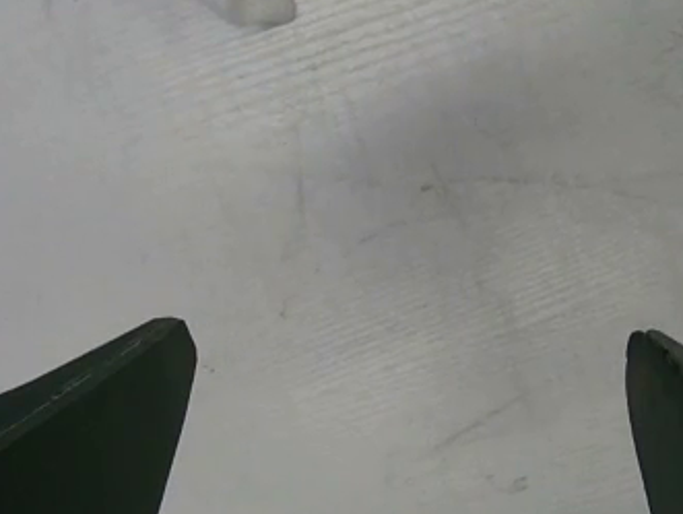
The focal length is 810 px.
The spot at (574, 339) sits 12 in from the camera.
The spot at (512, 306) lies at roughly 12 in from the camera.
From where the picture was taken, the spot at (126, 238) is about 13 in away.
Relative to the camera, the spot at (518, 174) sits at a depth of 12 in.
In camera coordinates, the spot at (438, 494) has a depth of 13 in.
In the real scene, the spot at (521, 157) and the spot at (574, 339) are separated by 3 in, point to point.
The camera is separated from the spot at (44, 3) by 12 in.
Measured in 3D, the distance from the spot at (126, 238) to the spot at (512, 306) is 6 in.
